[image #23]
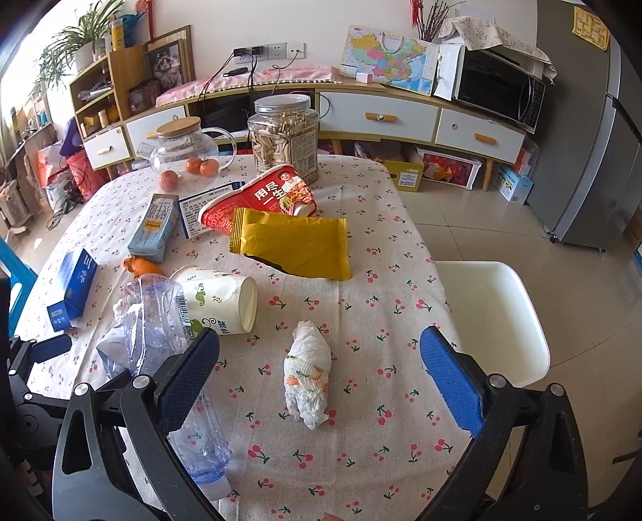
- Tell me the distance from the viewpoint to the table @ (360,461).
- approx. 146mm
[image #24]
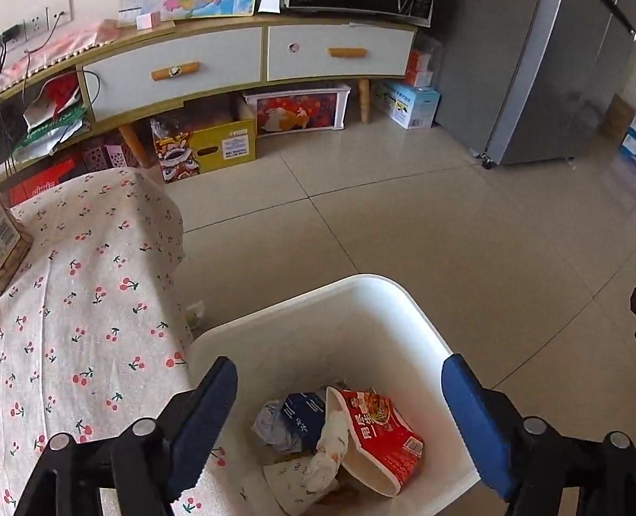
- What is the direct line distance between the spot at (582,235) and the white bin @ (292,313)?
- approx. 1050mm
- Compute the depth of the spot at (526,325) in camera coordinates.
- approx. 590mm
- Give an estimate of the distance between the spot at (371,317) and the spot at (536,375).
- approx. 451mm
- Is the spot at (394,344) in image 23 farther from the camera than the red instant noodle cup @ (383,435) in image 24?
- nope
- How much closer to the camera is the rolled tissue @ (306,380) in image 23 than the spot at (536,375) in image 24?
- 341mm
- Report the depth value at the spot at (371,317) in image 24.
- approx. 338mm
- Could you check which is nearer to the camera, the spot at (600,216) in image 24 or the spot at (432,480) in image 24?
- the spot at (432,480) in image 24
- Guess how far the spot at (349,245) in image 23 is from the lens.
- approx. 308mm
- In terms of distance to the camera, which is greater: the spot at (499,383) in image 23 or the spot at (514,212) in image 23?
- the spot at (514,212) in image 23
